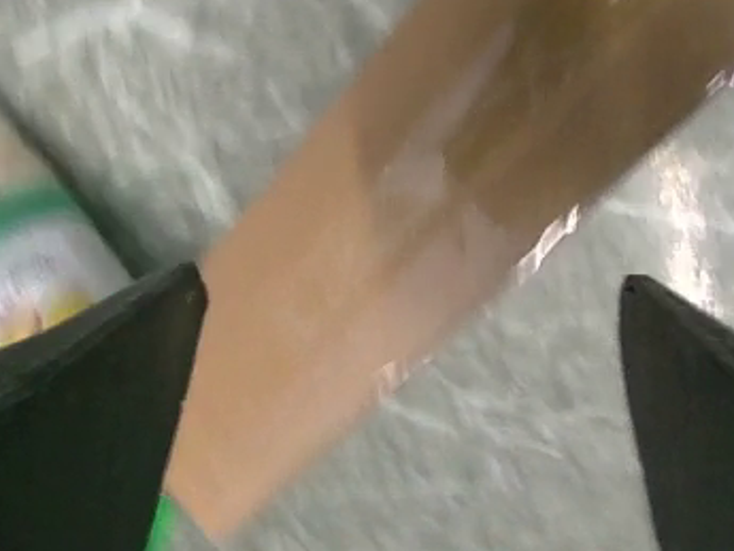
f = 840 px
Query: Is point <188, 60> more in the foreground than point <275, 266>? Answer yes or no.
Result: No.
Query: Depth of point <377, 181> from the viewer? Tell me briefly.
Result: Around 19.9 centimetres.
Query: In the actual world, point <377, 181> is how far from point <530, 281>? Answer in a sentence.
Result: My estimate is 21.0 centimetres.
